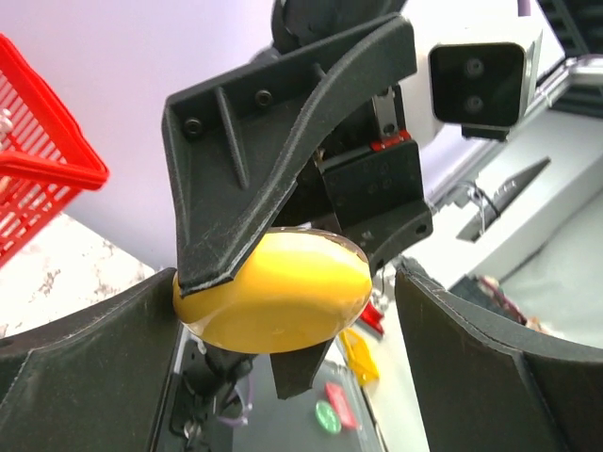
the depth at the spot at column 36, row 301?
53.2 cm

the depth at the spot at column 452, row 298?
10.8 cm

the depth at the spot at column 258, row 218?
10.8 cm

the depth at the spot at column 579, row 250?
264.0 cm

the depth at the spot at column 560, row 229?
285.1 cm

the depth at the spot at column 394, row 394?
261.0 cm

